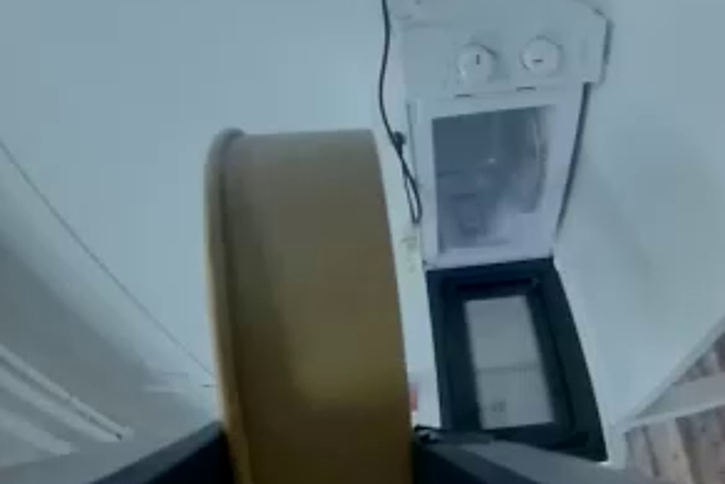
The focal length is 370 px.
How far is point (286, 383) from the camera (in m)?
0.10
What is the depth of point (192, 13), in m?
0.76
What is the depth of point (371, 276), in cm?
10.2
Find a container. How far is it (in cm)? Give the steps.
Location: (314, 368)
Edges: (216, 374), (402, 357)
Size in the image = sqrt((402 - 216)^2 + (374 - 357)^2) = 187 px
Physical size: about 5.1 cm
Depth = focal length * physical size / size in the image = 370 * 5.1 / 187 = 10.1 cm
